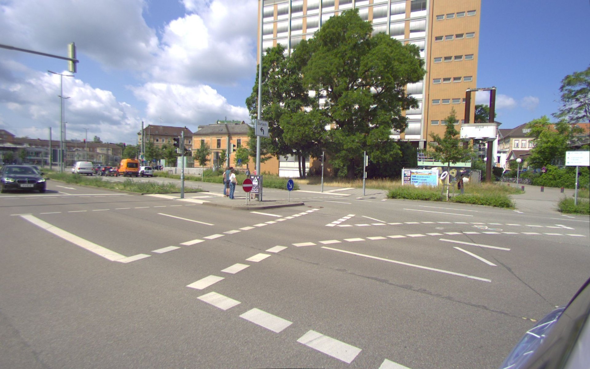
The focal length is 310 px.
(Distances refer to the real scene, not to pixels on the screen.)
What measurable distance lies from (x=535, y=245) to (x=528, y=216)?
8.15 meters

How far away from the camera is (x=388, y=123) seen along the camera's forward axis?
3395cm

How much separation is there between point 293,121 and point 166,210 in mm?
23293

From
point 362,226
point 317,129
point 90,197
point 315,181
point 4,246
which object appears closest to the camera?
point 4,246

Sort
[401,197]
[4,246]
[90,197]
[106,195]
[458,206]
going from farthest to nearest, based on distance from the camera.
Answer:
[401,197]
[458,206]
[106,195]
[90,197]
[4,246]

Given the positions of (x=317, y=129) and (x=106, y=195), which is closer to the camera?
(x=106, y=195)

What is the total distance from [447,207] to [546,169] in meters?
43.6

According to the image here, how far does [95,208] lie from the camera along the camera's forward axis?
10607mm

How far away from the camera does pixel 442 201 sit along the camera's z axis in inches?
801

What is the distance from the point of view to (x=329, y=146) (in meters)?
33.8

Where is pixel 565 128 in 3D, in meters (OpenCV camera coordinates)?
(42.83, -7.81, 47.60)

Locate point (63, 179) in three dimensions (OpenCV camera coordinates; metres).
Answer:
(-20.59, -0.17, 27.58)

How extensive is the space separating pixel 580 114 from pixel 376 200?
135ft

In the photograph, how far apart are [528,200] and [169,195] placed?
23698 mm

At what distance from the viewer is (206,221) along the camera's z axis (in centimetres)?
873

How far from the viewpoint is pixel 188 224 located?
317 inches

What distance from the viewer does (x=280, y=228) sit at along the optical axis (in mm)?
8152

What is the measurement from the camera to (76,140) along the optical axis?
186 ft

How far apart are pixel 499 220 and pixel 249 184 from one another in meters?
10.1

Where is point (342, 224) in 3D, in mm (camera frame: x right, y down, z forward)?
(1541, 1269, 9142)

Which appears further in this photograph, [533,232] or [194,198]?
[194,198]

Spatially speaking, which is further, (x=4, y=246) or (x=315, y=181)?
(x=315, y=181)

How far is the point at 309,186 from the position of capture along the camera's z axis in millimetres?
32291
